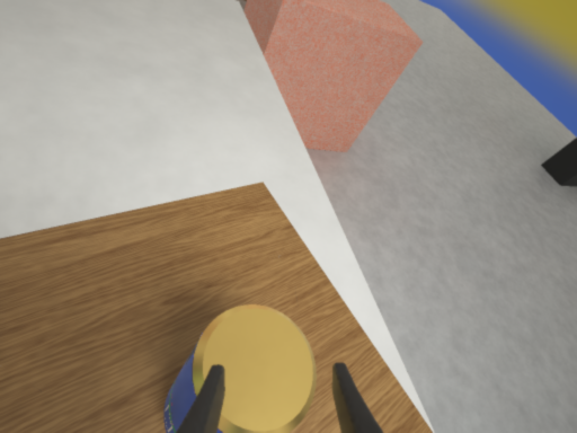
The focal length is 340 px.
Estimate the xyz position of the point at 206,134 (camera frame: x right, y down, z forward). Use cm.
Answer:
(-10.7, -10.7, 44.2)

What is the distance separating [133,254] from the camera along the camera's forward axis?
30.6 centimetres

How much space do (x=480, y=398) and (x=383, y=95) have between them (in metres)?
1.196

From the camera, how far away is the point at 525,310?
1497 mm

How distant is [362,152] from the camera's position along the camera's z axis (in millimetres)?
1763

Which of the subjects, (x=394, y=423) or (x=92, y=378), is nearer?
(x=92, y=378)

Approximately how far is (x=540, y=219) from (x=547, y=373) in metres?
1.150

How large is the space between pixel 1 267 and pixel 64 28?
1.204 feet

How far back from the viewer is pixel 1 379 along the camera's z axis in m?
0.221

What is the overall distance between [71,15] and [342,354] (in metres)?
0.579

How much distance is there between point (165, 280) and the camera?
0.303m

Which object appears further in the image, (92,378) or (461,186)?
(461,186)

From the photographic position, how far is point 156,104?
0.440 metres

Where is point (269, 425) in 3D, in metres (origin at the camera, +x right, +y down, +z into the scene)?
(-0.009, 0.096, 0.154)

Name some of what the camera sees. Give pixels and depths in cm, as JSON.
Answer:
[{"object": "can", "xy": [253, 372], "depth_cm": 16.5}]

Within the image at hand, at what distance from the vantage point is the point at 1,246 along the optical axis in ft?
0.879

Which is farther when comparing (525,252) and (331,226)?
(525,252)

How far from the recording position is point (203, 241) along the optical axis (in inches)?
13.48
